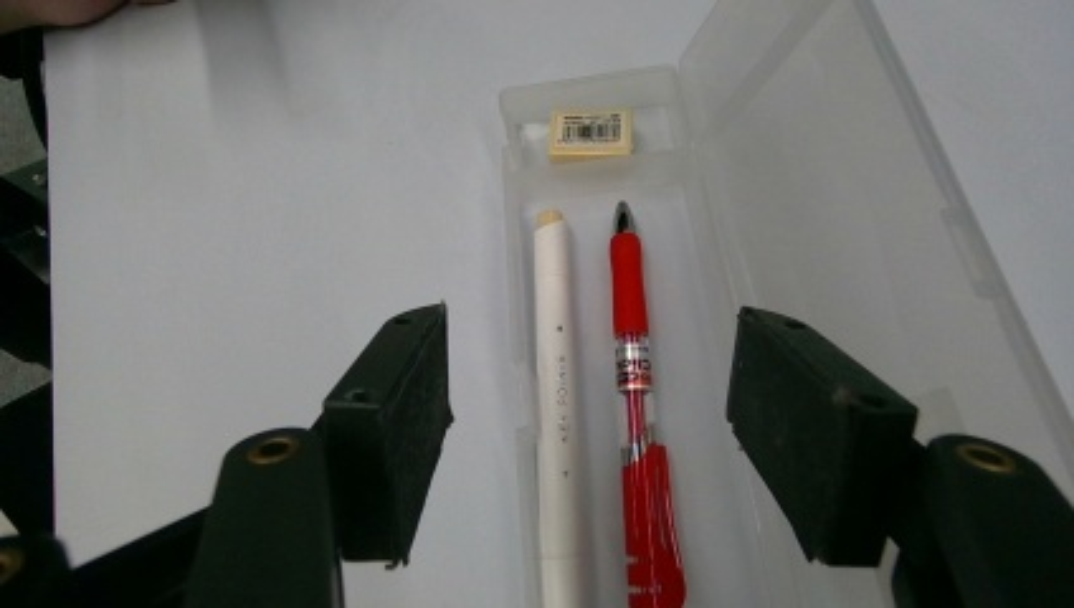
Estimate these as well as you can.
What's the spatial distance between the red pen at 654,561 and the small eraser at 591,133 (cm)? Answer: 15.3
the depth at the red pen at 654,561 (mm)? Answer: 157
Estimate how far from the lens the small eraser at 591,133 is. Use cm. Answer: 21.6
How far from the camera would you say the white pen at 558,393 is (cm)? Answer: 17.7
